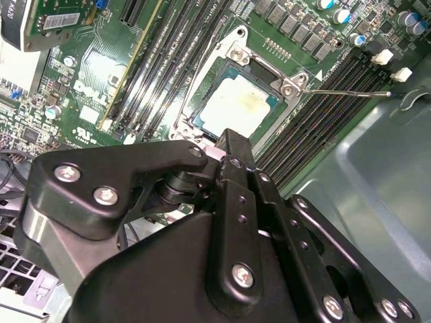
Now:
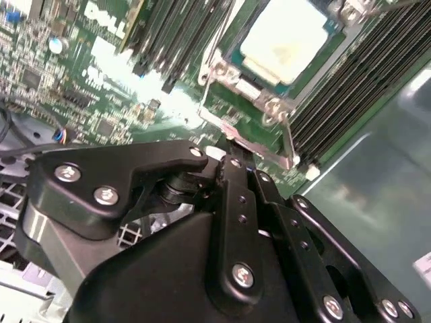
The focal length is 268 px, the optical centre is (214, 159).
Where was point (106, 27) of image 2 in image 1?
[91, 97]
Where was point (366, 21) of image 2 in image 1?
[302, 95]
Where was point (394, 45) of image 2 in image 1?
[327, 112]
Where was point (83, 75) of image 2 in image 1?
[74, 133]
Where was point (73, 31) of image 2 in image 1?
[64, 101]
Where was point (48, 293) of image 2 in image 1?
[44, 314]
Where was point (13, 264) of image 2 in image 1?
[13, 290]
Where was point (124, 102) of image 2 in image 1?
hidden
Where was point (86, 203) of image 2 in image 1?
on the gripper
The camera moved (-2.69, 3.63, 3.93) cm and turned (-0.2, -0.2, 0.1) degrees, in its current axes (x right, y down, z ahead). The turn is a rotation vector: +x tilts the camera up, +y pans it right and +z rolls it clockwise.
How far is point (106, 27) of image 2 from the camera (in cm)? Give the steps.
Match in image 1: (91, 97)
Lens distortion: small
Without the rotation = (91, 97) rotated by (0.2, 0.2, -0.1) degrees = (92, 96)
Disparity in y = 96 - 27 = 69 px
Pixels from centre = 96 - 159 = -63 px
Depth = (focal length * move down - pixels from centre * move ahead) / disparity = (268 * 3.63 - (-63) * 3.93) / 69 = (972.84 - (-247.59)) / 69 = 1220.43 / 69 = 17.7 cm
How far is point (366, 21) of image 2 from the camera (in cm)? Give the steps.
Match in image 1: (302, 95)
Lens distortion: small
Without the rotation = (302, 95) rotated by (0.2, 0.2, -0.1) degrees = (303, 94)
Disparity in y = 94 - 21 = 73 px
Pixels from centre = 94 - 159 = -65 px
Depth = (focal length * move down - pixels from centre * move ahead) / disparity = (268 * 3.63 - (-65) * 3.93) / 73 = (972.84 - (-255.45)) / 73 = 1228.29 / 73 = 16.8 cm
